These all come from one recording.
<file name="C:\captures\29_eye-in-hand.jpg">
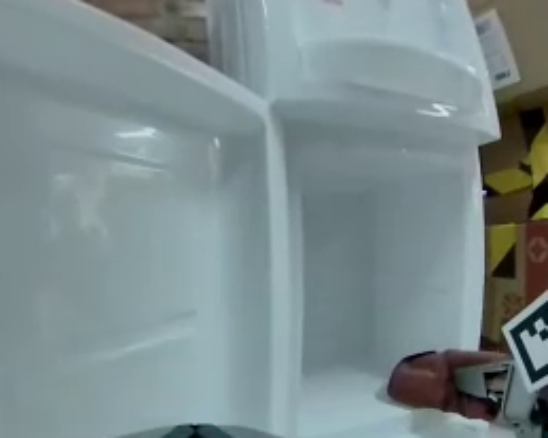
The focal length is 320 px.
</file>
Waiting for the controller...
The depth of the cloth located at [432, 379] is 35.9 cm.
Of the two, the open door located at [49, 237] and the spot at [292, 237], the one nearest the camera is the open door located at [49, 237].
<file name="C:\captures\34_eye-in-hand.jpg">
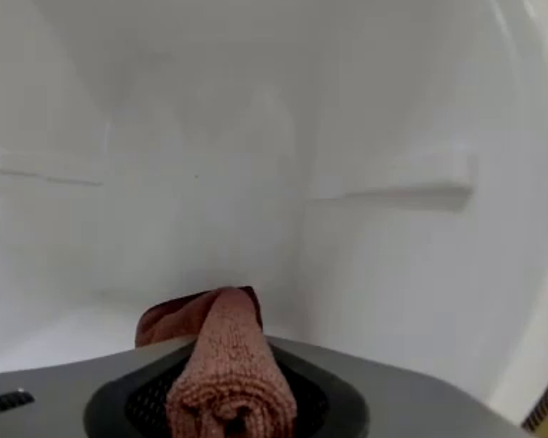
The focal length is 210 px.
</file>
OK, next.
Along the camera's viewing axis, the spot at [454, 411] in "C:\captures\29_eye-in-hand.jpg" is 33.3 cm out.
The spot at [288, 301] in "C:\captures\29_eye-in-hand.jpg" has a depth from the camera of 27.3 cm.
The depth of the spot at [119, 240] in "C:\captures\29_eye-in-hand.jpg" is 17.3 cm.
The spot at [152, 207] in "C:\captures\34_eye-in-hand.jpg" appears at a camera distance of 17.8 cm.
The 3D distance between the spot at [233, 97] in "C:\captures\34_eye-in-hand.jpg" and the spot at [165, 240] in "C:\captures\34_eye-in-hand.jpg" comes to 15.1 cm.
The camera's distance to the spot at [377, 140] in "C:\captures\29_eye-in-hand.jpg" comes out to 35.2 cm.
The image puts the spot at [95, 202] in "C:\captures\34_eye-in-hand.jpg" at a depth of 15.6 cm.
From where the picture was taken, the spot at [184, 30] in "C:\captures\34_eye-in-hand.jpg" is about 15.4 cm away.
